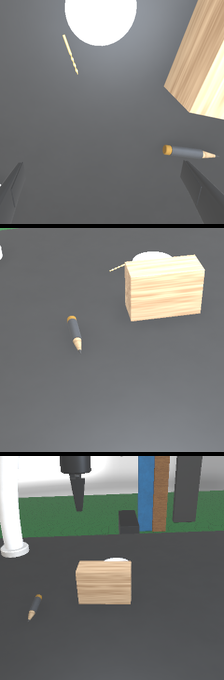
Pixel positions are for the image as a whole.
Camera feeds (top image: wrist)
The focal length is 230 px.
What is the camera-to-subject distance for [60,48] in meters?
0.291

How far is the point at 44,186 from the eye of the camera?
1.282ft

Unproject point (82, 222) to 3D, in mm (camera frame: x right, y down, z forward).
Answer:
(-58, 219, 443)

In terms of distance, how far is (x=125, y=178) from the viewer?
0.404 metres

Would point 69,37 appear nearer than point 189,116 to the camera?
Yes

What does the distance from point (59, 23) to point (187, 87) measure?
0.173 metres

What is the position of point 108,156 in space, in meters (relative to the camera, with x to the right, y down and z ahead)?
(-0.007, 0.074, 0.378)

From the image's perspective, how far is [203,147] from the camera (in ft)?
1.290

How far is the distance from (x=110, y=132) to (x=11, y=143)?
6.23 inches

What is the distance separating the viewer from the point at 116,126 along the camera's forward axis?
354mm

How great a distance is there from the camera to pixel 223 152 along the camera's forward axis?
1.323 ft

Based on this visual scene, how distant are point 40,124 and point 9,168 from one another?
103mm

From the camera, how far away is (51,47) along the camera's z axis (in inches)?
11.36

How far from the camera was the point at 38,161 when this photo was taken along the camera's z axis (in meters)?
0.366

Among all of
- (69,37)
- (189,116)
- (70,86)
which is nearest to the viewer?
(69,37)

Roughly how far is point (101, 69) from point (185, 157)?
212 mm

